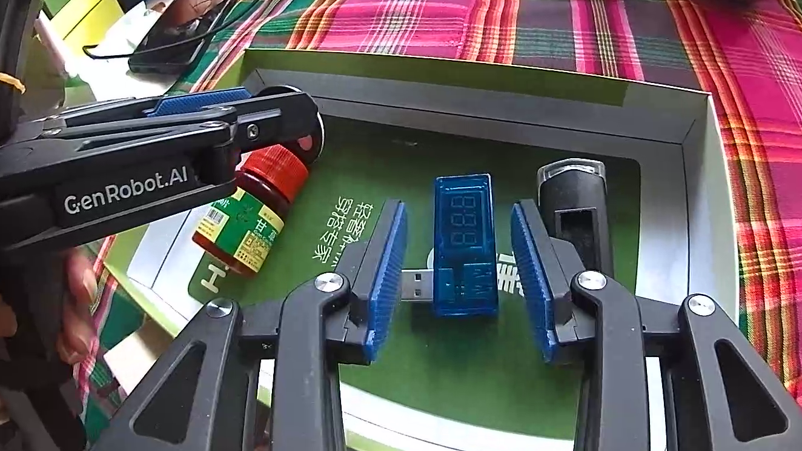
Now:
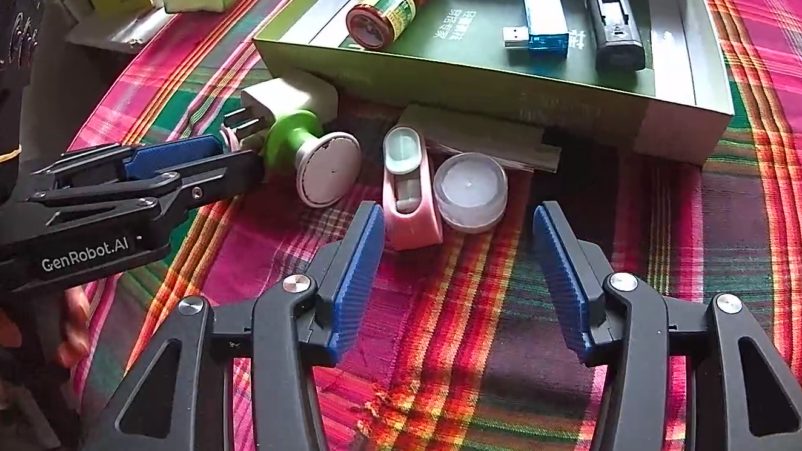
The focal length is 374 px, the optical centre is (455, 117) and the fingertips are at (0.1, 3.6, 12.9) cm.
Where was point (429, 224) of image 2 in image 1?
out of view
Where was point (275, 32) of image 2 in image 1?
[120, 262]
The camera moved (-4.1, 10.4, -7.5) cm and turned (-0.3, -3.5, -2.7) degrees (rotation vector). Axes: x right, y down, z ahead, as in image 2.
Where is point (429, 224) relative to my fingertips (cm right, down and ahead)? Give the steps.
In image 1: out of view, so can't triangulate
Depth: about 12.6 cm
Right of the camera = (x - centre x) * depth / focal length = (429 - 455) * 12.6 / 374 = -0.9 cm
Down from the camera = (y - centre y) * depth / focal length = (224 - 117) * 12.6 / 374 = 3.6 cm
From the fingertips = (right, down, depth) - fingertips = (-0.9, 3.6, 12.6) - (0.1, 3.6, 12.9) = (-1.0, 0.0, -0.3) cm
Would closing now pinch that exact spot? yes
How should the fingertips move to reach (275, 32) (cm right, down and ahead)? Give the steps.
In image 1: (120, 262)
Lens distortion: too large to triangulate
Depth: about 20.3 cm
Right of the camera: about -10.8 cm
Down from the camera: about -5.1 cm
From the fingertips = (right, down, depth) - fingertips = (-10.8, -5.1, 20.3) - (0.1, 3.6, 12.9) = (-10.9, -8.7, 7.4) cm
Would closing now pinch that exact spot? no
